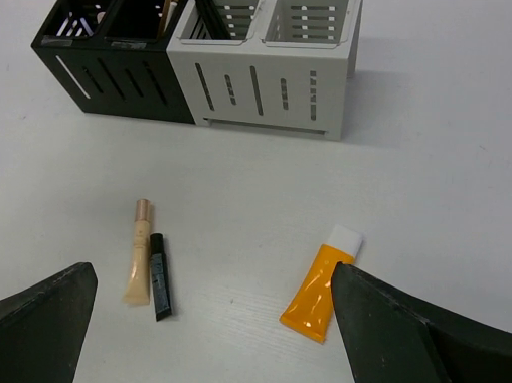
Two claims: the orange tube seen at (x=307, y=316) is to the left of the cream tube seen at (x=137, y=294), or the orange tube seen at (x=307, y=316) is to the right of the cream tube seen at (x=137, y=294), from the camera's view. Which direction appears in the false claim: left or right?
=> left
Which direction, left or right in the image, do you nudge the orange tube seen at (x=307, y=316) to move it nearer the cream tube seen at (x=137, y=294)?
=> left
